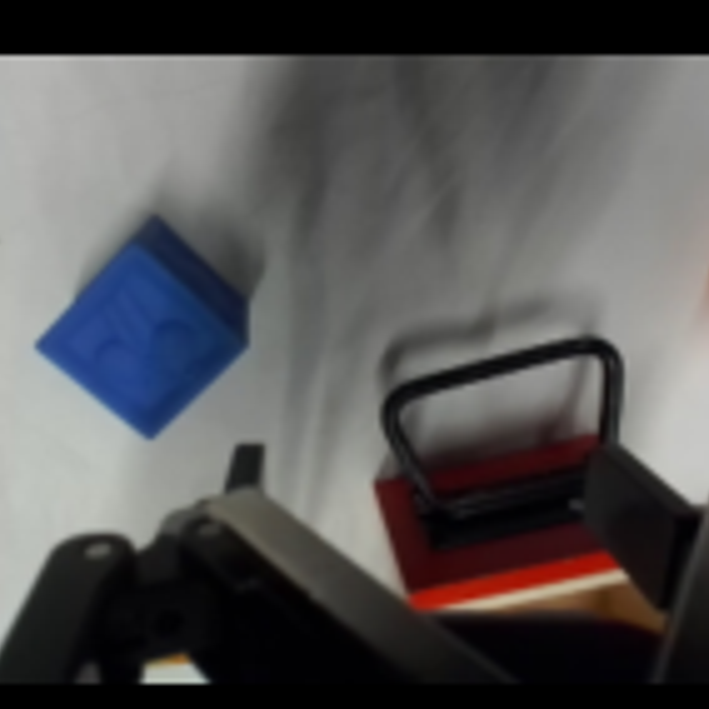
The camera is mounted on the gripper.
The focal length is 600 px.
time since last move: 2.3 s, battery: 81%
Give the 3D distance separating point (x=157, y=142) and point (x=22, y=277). 8.3cm
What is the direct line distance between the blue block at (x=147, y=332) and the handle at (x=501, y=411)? 17.9cm
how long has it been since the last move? 2.3 seconds
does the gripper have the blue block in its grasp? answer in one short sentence no, the blue block is sitting on the pale surface away from the fingers.
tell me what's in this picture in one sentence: a black gripper is over a pale, shadowy surface with a blue block on the left and a red box-like thing with a black handle on the right.
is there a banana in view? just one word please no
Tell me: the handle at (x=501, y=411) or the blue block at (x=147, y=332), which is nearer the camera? The blue block
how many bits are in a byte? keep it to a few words eight bits
